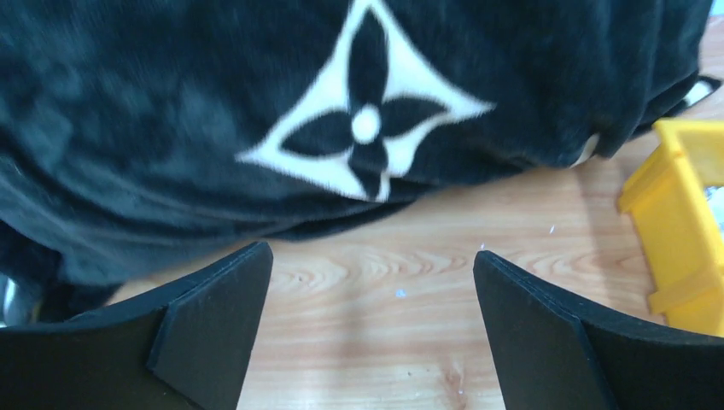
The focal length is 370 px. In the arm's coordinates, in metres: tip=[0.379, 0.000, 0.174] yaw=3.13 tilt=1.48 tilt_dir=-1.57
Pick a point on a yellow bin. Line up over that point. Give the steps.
Yellow bin: at (662, 200)
Spot straight below the gripper: (389, 352)
Gap right in the picture ≈ 0.209 m
Gap up in the picture ≈ 0.095 m
Picture right, in the arm's axes = (cos(yaw), sin(yaw)) = (cos(3.13), sin(3.13)) = (-1.000, 0.012)
Picture up, in the arm's axes = (-sin(yaw), cos(yaw)) = (-0.012, -1.000)
Move = gap right × picture right + gap up × picture up = 0.209 × (-1.000, 0.012) + 0.095 × (-0.012, -1.000) = (-0.210, -0.092) m
Target = tip + move = (0.379, 0.000) + (-0.210, -0.092) = (0.169, -0.092) m
Length of the move = √((-0.210)² + (-0.092)²) = 0.229 m
Lined up before moving (within 0.02 m)? 0.229 ≥ 0.02, so no
